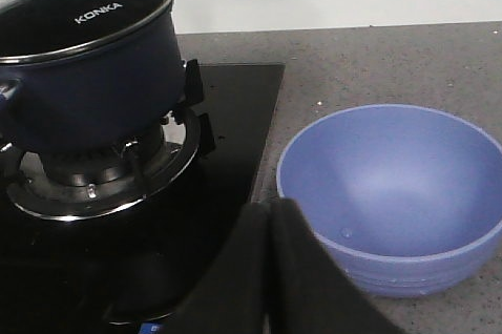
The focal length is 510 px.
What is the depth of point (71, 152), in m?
0.396
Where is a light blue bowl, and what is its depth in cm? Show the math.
Position in the image: (405, 189)
Opposite edges: (340, 111), (475, 271)
Size in pixels = sqrt((475 - 340)**2 + (271 - 111)**2) = 209 px
True size ~ 14.8 cm
Distance from the camera = focal length * true size / size in pixels = 510 * 14.8 / 209 = 36.1 cm
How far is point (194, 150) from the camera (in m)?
0.475
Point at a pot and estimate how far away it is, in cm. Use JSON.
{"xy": [71, 58], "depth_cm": 35.0}
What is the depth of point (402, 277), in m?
0.282
